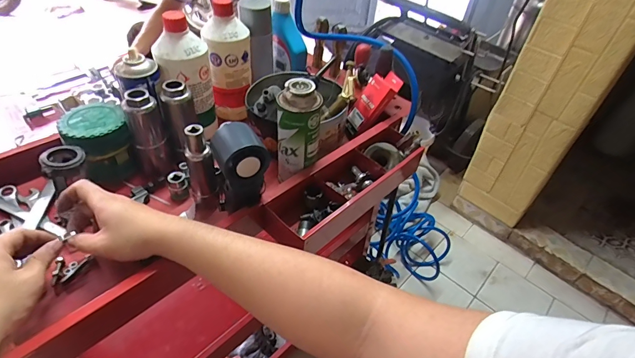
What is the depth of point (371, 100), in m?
0.704
